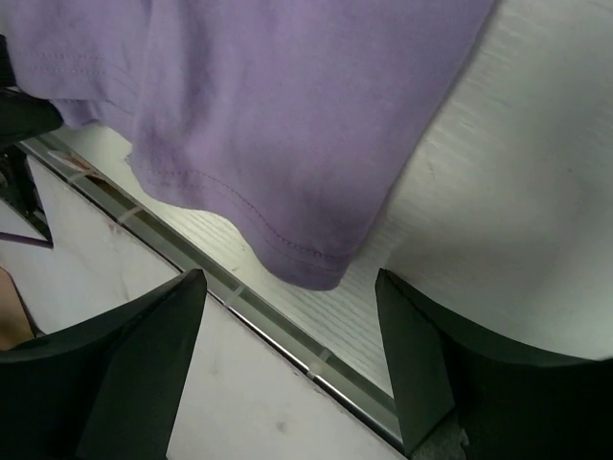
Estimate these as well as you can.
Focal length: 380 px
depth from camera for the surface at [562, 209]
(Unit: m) 0.10 m
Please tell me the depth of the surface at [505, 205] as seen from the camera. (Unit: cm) 11 cm
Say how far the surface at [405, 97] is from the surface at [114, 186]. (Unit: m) 0.19 m
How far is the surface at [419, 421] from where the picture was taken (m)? 0.09 m
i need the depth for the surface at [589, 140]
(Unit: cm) 9 cm
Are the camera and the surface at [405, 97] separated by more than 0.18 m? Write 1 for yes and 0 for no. 0
